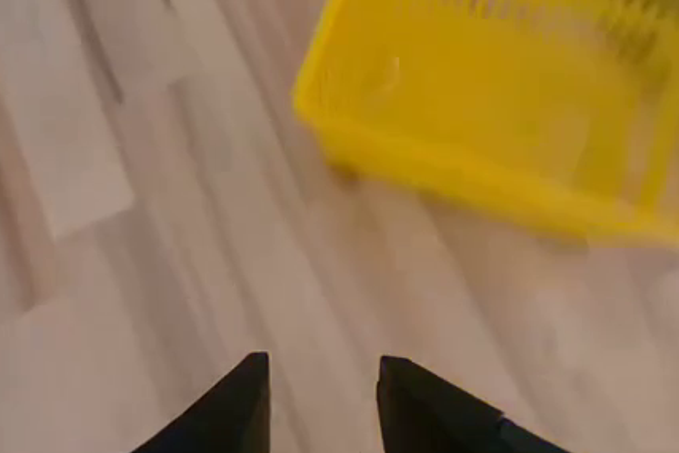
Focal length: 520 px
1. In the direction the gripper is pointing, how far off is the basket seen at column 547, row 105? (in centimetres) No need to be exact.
16 cm in the pointing direction.
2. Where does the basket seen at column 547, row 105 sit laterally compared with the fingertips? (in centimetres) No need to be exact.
11 cm to the right or so.
